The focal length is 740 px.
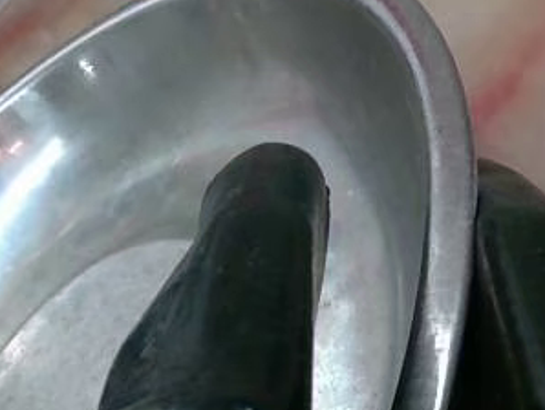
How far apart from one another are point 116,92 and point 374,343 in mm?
117

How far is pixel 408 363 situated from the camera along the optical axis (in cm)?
6.8

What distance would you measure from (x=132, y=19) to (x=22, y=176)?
0.06m

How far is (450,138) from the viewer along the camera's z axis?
3.40 inches

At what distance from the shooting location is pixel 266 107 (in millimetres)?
176

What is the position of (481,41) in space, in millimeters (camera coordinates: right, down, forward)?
(54, -42, 187)

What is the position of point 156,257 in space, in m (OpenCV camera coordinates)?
(-0.029, 0.013, 0.186)

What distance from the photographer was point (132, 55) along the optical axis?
20.1 centimetres

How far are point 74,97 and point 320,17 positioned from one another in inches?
3.59

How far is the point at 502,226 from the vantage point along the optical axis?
7.1 centimetres

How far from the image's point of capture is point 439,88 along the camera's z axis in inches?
3.77

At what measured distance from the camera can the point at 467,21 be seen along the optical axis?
7.72 inches

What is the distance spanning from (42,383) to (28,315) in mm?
26

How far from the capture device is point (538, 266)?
0.214ft

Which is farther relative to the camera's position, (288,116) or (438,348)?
(288,116)

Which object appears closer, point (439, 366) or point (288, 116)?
point (439, 366)

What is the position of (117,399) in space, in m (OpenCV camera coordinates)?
(-0.013, 0.016, 0.062)

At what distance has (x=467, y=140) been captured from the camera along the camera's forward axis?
3.38 inches

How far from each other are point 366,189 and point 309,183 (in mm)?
59
